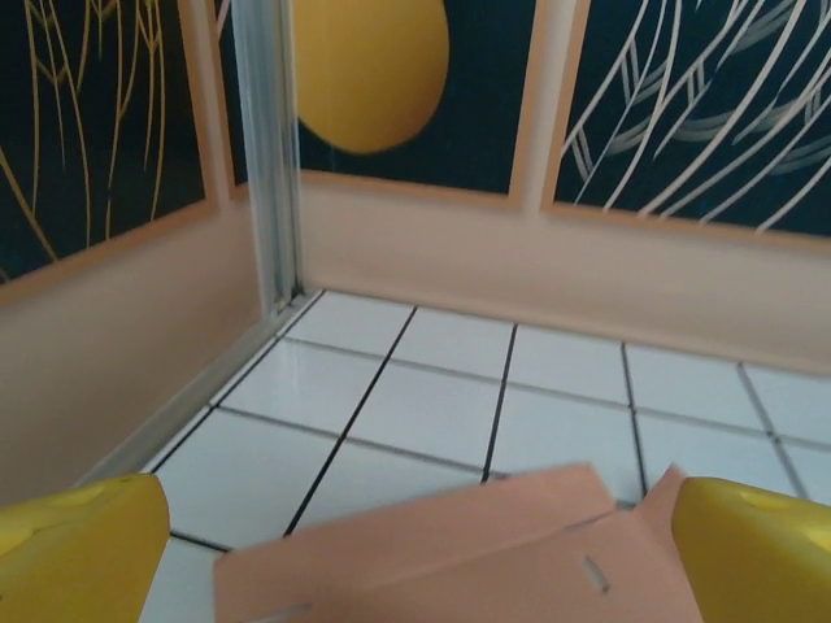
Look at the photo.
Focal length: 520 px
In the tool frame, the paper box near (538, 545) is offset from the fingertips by 68 mm to the right, 170 mm down and 129 mm forward.
